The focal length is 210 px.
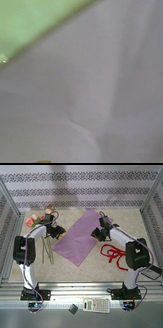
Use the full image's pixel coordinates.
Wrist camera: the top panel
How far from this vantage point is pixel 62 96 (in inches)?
6.49

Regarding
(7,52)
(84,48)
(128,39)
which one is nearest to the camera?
(7,52)

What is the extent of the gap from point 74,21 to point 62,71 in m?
0.036

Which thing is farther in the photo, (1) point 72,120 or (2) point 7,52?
(1) point 72,120

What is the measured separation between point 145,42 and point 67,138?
11.7 cm

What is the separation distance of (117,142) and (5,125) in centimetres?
13.4

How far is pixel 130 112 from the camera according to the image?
22.8 centimetres

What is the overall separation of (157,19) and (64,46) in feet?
0.350

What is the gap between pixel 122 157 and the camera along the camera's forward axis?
0.249m

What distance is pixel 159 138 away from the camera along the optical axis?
0.295 m

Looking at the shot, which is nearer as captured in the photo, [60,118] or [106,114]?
[60,118]

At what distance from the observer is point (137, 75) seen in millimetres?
215

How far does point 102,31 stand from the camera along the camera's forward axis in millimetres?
168

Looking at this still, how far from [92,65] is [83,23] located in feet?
0.114

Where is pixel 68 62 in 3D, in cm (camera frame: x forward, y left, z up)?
(15.8, 0.9, 1.4)

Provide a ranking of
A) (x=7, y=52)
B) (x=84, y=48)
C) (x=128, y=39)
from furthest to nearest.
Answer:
(x=128, y=39)
(x=84, y=48)
(x=7, y=52)

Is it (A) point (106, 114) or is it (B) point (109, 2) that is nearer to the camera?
(B) point (109, 2)

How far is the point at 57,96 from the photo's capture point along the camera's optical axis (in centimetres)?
16.2

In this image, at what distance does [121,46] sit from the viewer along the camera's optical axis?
18.7 cm

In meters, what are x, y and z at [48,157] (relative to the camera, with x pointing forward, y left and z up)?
(0.176, 0.028, -0.065)

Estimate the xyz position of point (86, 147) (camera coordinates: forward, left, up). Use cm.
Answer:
(20.2, -0.5, -6.4)

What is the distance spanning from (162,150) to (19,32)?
282mm

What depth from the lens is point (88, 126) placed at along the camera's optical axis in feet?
0.635
